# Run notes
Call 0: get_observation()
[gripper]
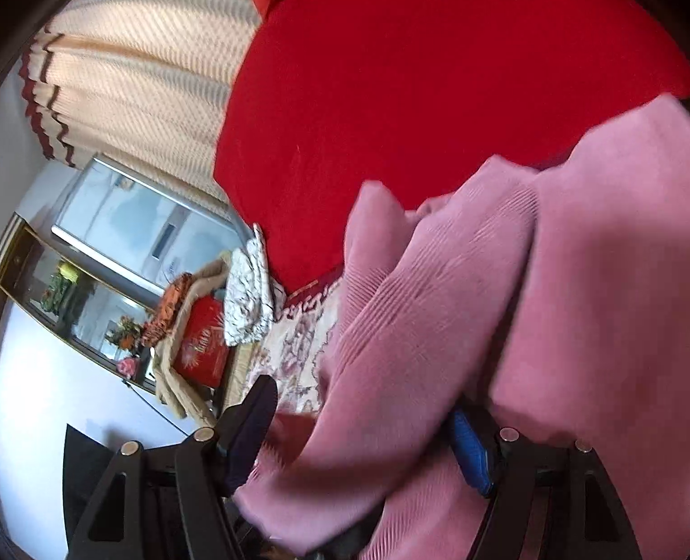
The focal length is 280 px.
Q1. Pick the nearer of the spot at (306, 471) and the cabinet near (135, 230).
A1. the spot at (306, 471)

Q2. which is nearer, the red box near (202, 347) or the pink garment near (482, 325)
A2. the pink garment

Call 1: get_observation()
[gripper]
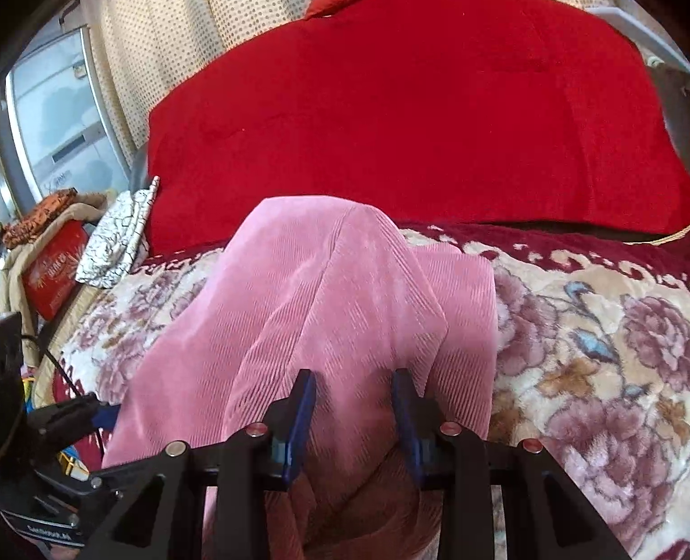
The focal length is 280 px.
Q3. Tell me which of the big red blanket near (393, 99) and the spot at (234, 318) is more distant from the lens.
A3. the big red blanket near (393, 99)

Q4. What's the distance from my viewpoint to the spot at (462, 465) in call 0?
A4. approximately 7.0 cm

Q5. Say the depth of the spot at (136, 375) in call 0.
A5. approximately 113.1 cm

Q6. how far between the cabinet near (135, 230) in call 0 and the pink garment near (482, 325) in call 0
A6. approximately 148.2 cm

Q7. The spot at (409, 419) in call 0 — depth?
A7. approximately 8.3 cm

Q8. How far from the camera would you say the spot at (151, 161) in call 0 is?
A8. approximately 102.7 cm

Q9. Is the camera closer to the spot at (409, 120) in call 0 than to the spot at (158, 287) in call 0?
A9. yes

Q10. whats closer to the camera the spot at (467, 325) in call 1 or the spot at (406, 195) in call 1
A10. the spot at (467, 325) in call 1

